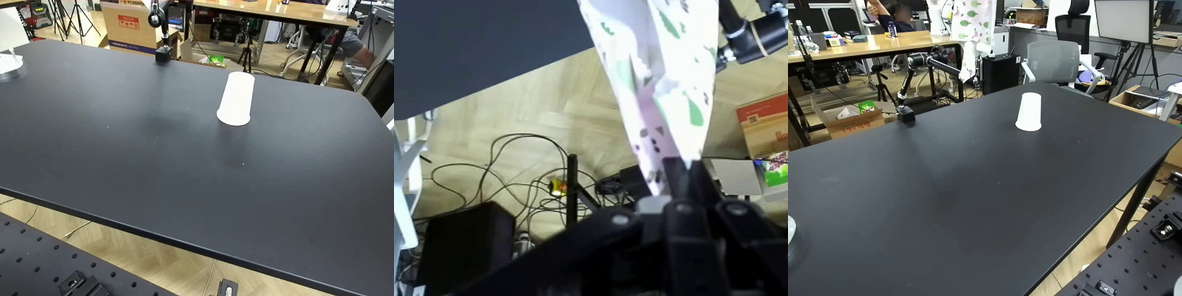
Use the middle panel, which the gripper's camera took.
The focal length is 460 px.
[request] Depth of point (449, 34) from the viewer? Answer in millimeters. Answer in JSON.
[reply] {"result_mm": 750}
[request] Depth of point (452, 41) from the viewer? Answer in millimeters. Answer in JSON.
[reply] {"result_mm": 761}
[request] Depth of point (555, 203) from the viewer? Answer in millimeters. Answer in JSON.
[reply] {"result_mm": 2604}
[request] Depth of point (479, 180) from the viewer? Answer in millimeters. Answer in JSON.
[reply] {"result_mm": 2450}
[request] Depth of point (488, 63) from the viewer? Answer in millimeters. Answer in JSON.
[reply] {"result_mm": 800}
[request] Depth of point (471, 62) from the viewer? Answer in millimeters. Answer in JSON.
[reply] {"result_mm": 797}
